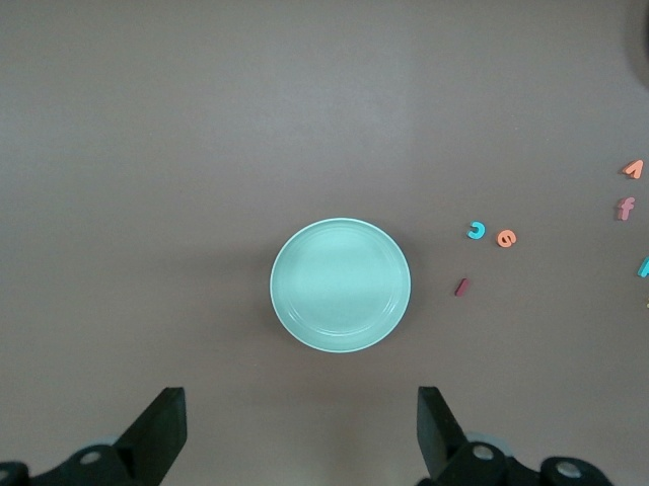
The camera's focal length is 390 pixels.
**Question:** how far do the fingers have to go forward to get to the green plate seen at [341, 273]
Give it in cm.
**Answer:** 40.7 centimeters in the pointing direction.

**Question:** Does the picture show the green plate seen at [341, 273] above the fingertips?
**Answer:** Yes.

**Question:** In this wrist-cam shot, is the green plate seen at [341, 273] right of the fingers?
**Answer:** Yes

